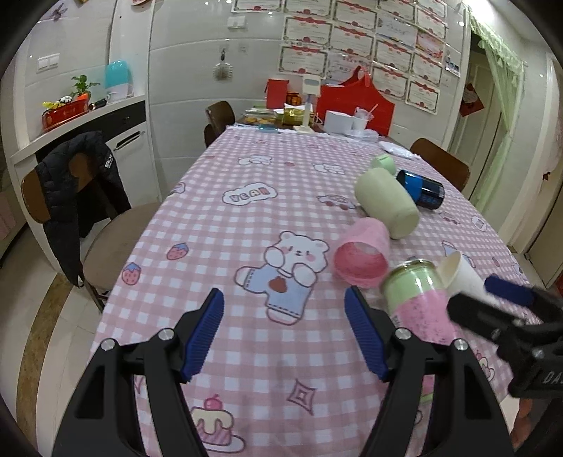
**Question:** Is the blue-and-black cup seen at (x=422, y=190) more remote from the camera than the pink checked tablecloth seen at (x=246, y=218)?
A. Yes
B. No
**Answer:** A

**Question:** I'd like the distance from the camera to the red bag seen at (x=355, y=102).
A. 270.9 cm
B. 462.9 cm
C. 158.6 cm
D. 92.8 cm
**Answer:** D

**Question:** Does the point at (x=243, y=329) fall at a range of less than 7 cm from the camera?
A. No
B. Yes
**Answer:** A

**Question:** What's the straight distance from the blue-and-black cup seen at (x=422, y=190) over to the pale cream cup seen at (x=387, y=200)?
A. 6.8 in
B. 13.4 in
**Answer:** A

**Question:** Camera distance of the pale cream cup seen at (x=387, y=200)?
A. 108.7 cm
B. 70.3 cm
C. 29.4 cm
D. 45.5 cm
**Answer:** C

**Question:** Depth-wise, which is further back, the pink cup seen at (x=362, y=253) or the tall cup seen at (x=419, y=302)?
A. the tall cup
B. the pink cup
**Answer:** B

